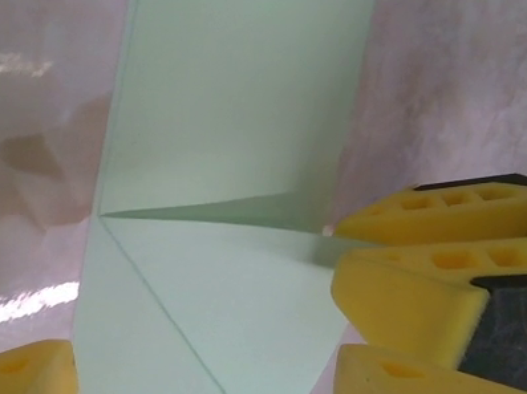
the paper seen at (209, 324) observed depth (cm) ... 15.3
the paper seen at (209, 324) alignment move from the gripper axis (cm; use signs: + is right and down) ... 0.1, 3.4
